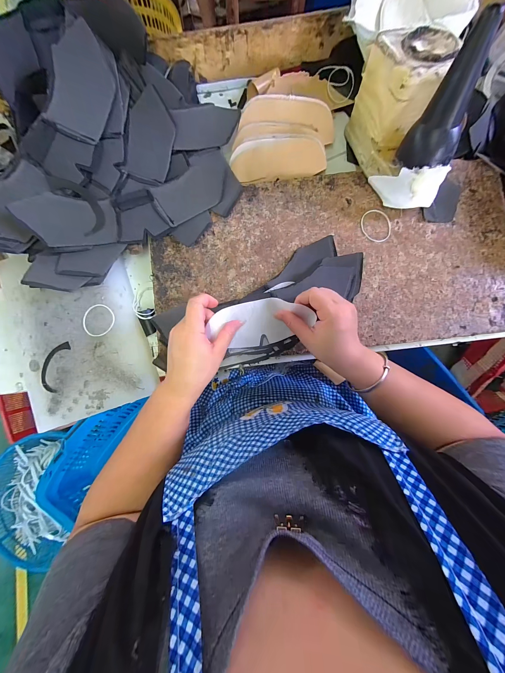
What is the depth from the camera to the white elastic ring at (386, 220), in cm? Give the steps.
Opposite edges: (375, 209), (375, 243)
True size parallel to the image plane: about 5.8 cm
Size in the image = 243 - 209 = 34 px
Focal length: about 230 px
Distance = focal length * true size / size in the image = 230 * 5.8 / 34 = 39.2 cm
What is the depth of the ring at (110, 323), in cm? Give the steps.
Opposite edges: (98, 303), (98, 337)
True size parallel to the image plane: about 5.6 cm
Size in the image = 337 - 303 = 34 px
Distance = focal length * true size / size in the image = 230 * 5.6 / 34 = 37.9 cm
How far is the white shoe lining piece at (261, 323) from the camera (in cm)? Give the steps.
Opposite edges: (206, 334), (314, 312)
True size parallel to the image plane: about 15.2 cm
Size in the image = sqrt((314 - 206)^2 + (334 - 312)^2) = 110 px
Distance = focal length * true size / size in the image = 230 * 15.2 / 110 = 31.8 cm
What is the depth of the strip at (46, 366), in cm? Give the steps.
Opposite edges: (65, 341), (49, 392)
True size parallel to the image plane: about 8.6 cm
Size in the image = sqrt((65 - 49)^2 + (392 - 341)^2) = 53 px
Distance = focal length * true size / size in the image = 230 * 8.6 / 53 = 37.3 cm
